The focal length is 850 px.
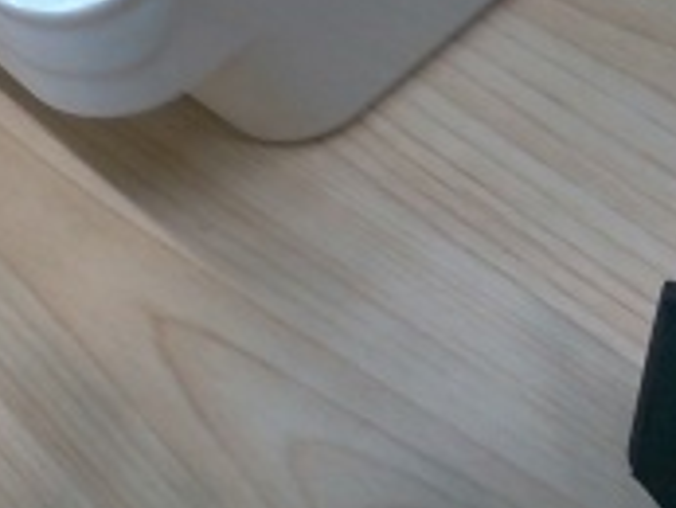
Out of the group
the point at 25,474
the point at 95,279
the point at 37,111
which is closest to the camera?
the point at 25,474

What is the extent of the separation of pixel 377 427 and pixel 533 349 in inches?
1.12

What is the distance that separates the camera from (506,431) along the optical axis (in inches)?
5.12

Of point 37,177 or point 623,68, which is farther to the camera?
point 623,68

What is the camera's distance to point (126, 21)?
10.0 centimetres

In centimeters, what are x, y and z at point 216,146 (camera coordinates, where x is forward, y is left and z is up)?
(16.1, 2.3, 2.0)

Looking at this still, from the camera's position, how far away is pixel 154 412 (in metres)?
0.128

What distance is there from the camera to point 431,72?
0.573 feet

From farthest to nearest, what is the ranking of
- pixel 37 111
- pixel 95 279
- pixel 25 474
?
1. pixel 37 111
2. pixel 95 279
3. pixel 25 474

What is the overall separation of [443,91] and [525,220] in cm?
3.4

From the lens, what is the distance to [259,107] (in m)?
0.144

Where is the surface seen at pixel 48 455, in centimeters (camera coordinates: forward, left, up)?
(12.3, 4.4, -3.0)

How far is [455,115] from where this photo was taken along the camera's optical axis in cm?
16.8

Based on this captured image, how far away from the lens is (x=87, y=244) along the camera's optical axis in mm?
146

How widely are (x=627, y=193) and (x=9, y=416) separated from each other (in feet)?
0.367

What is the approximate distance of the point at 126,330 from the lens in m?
0.136

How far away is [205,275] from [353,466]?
4.2 centimetres

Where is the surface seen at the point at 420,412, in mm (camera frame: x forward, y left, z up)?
(131, -12, -24)

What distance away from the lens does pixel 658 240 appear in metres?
0.152

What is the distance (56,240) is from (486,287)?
74 mm

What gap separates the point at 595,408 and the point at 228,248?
0.210ft

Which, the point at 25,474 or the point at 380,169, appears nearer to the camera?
the point at 25,474
